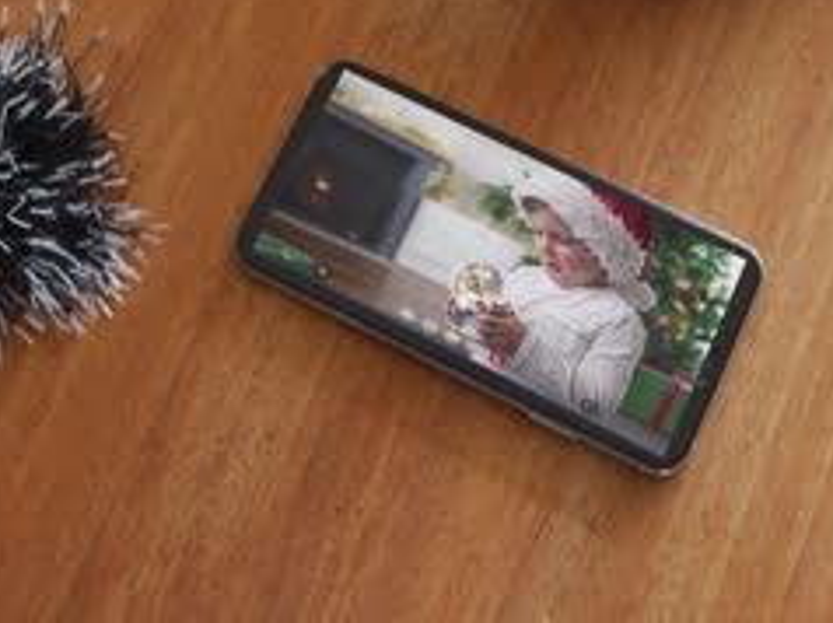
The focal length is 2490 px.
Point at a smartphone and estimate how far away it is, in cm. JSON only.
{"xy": [505, 267], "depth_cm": 78.4}
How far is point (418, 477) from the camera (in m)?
0.770
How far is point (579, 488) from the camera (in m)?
0.771
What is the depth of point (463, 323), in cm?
77.7
